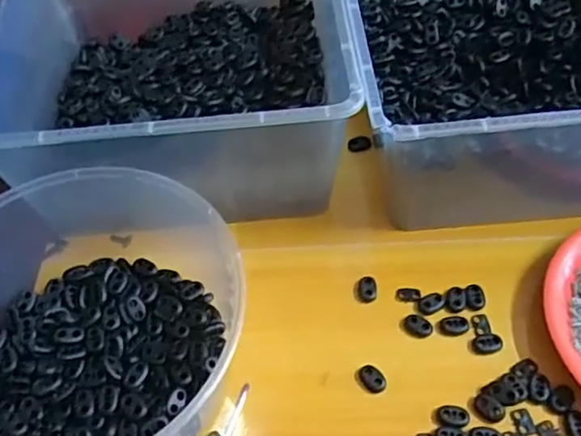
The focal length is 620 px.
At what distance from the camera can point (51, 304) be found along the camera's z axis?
0.482m

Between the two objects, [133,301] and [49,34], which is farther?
[49,34]

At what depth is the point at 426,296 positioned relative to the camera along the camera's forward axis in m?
0.487

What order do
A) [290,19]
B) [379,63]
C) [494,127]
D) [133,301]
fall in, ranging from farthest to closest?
[290,19] > [379,63] > [133,301] > [494,127]

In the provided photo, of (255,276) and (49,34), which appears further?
(49,34)

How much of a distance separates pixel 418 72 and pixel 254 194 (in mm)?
195

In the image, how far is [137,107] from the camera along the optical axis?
56.9 centimetres

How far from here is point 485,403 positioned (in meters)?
0.434

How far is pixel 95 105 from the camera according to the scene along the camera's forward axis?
0.584 m

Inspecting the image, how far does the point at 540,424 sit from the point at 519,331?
70 millimetres

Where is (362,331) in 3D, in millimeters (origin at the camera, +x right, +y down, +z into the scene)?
(55, 87, 479)

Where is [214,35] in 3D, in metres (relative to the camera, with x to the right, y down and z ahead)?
(-0.079, -0.190, 0.644)

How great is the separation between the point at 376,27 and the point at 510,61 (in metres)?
0.130

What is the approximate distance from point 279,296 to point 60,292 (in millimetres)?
175

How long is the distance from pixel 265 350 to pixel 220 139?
0.591 ft

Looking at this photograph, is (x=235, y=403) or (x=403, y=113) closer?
(x=235, y=403)

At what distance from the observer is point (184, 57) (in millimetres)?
618

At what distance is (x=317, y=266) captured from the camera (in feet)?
1.727

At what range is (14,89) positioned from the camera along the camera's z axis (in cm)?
53.6

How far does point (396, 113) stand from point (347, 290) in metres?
0.158

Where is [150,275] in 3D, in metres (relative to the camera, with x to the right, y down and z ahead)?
(-0.116, 0.047, 0.509)

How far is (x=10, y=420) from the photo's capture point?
435 millimetres

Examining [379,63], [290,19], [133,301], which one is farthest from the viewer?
[290,19]
